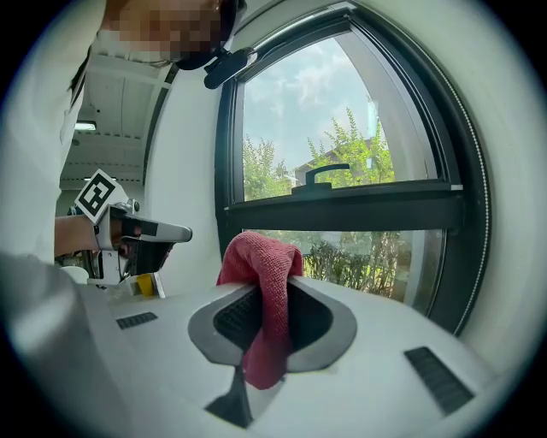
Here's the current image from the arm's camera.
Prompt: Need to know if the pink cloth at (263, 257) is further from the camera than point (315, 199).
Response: no

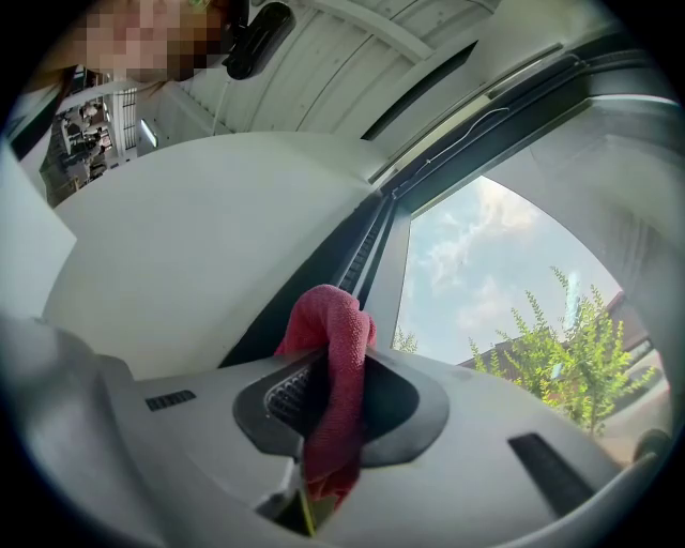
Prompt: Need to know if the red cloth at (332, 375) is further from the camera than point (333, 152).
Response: no

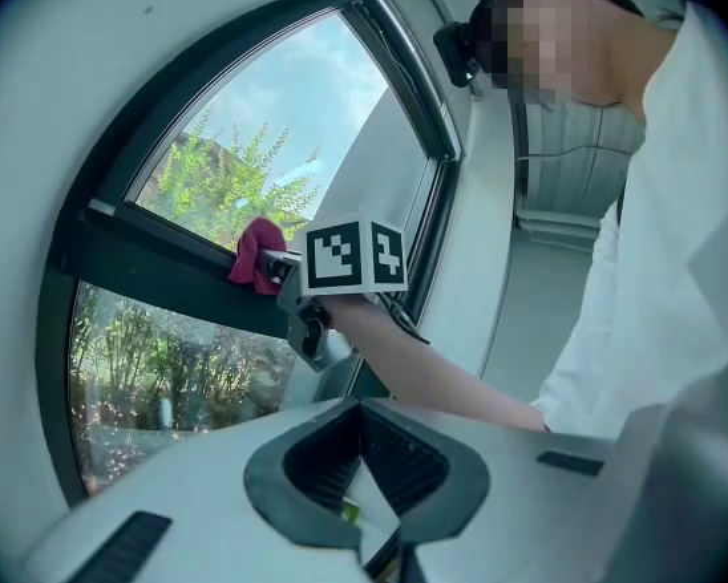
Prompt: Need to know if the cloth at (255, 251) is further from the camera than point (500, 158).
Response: no

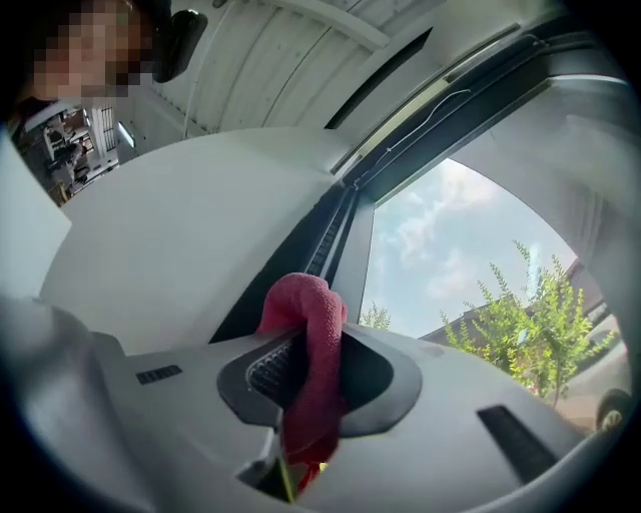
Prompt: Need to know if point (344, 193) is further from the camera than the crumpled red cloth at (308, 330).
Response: yes

